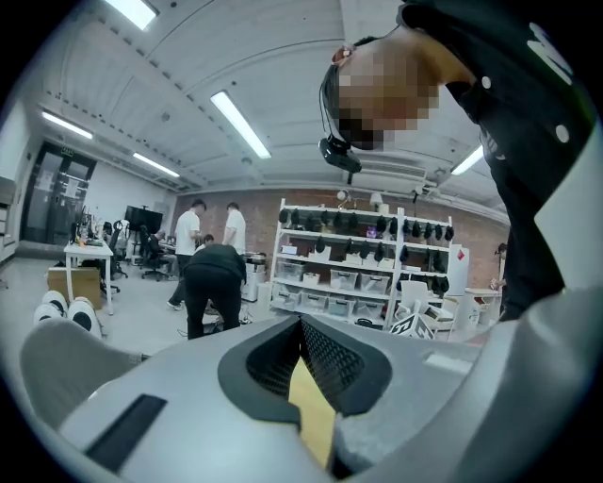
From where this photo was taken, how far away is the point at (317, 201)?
2.99 m from the camera.
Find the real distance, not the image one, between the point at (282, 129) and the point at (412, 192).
Around 2.66 m.
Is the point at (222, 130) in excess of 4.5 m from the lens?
No.
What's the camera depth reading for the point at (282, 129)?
Depth: 1.82 m.
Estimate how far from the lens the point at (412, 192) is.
Maybe 2.32 m.
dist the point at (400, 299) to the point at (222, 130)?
About 3.94 m, straight-line.
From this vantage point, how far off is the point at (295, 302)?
It's about 2.16 m away.
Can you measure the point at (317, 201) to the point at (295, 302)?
Roughly 2.07 m.
